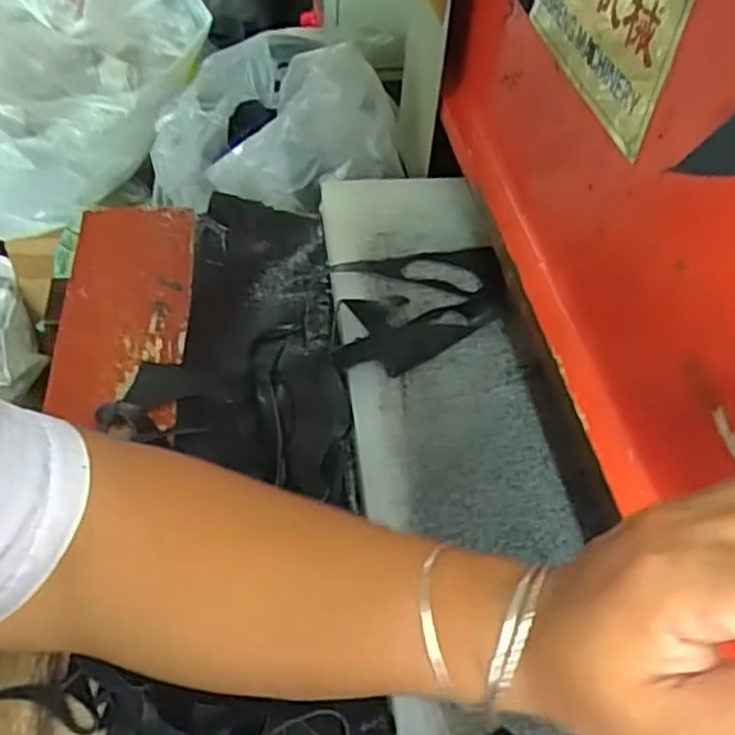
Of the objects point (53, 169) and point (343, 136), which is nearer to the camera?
point (343, 136)

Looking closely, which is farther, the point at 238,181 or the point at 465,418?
the point at 238,181

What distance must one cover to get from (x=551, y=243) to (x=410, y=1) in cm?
45.0

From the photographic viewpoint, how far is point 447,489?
1.699 ft

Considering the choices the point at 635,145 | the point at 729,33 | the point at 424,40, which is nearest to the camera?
the point at 729,33

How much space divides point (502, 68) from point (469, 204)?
13.7 centimetres

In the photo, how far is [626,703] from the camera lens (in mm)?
215

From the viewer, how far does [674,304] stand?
1.334 ft

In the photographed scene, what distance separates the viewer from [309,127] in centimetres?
70.6

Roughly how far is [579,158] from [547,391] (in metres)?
0.253

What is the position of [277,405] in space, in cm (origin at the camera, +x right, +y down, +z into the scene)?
(-7.0, 2.9, 56.0)

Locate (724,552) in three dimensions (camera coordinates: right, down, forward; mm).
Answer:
(105, 54, 212)

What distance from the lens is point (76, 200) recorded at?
1147mm

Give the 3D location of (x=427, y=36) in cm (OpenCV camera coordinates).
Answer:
(7.8, -43.4, 94.8)

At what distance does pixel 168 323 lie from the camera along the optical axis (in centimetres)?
62.3

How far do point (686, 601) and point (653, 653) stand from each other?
1.9 centimetres

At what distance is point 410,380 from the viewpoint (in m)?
0.576

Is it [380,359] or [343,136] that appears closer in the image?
[380,359]

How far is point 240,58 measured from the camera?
88.1 centimetres

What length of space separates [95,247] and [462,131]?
1.253 feet

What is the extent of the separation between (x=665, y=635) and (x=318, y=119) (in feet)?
1.978

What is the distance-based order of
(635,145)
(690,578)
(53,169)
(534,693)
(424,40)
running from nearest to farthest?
1. (690,578)
2. (534,693)
3. (635,145)
4. (424,40)
5. (53,169)

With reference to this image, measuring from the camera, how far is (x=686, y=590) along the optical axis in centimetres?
20.7
